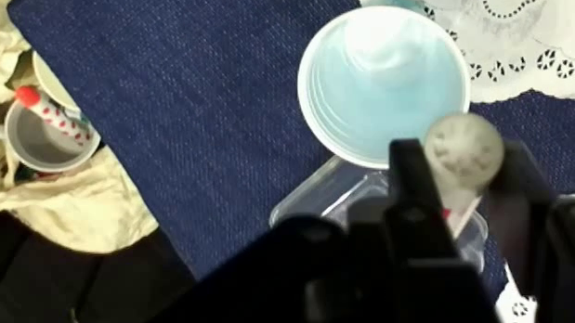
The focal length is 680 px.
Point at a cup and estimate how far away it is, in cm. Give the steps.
Location: (382, 74)
Opposite edges: (310, 129), (445, 32)
Apparent span = sqrt((445 - 310)^2 + (129 - 32)^2) = 166 px
Actual span ≈ 9.6 cm
Depth = focal length * actual span / apparent span = 680 * 9.6 / 166 = 39.3 cm
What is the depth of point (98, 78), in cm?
52.2
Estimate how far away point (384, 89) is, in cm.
41.8
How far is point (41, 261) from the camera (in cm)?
151.4
